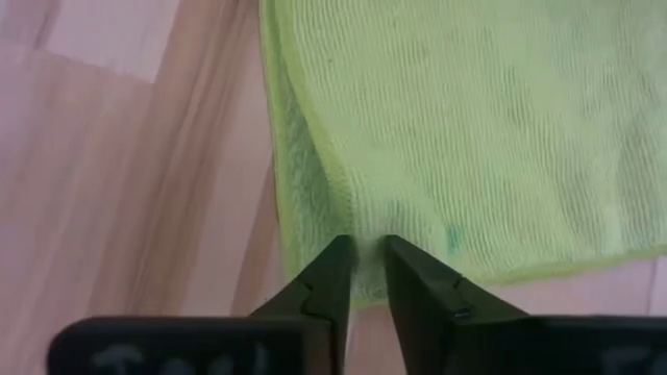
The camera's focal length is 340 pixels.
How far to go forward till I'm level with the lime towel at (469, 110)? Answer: 1.5in
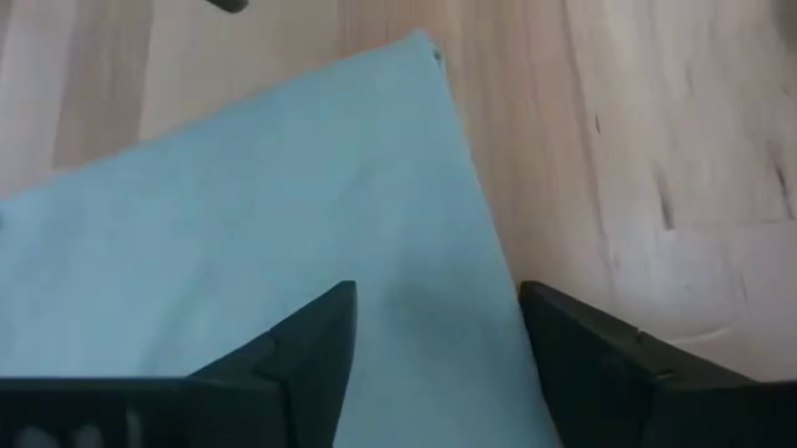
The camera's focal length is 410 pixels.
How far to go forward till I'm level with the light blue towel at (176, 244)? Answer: 1.4in
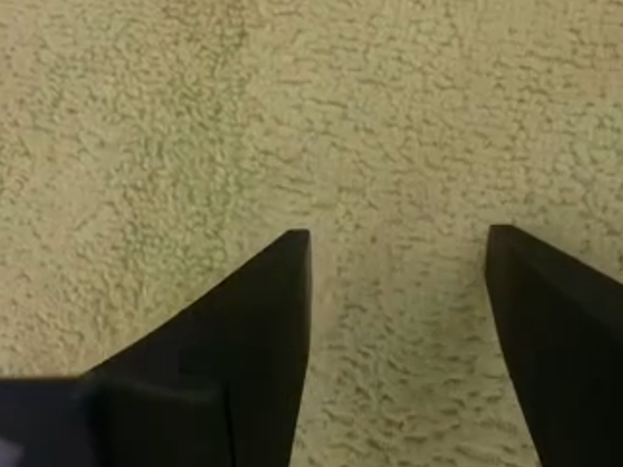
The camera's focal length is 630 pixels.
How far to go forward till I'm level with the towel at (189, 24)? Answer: 1.7in
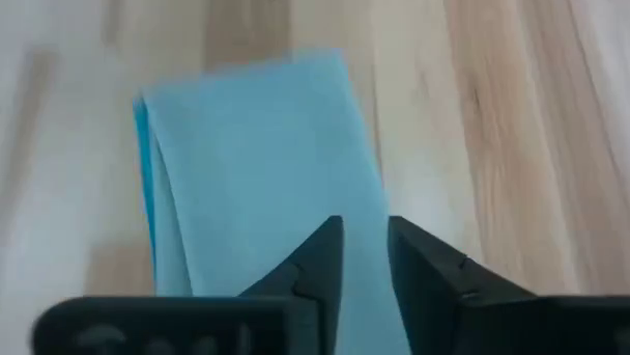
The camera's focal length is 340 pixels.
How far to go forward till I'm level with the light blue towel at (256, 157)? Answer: 2.3in
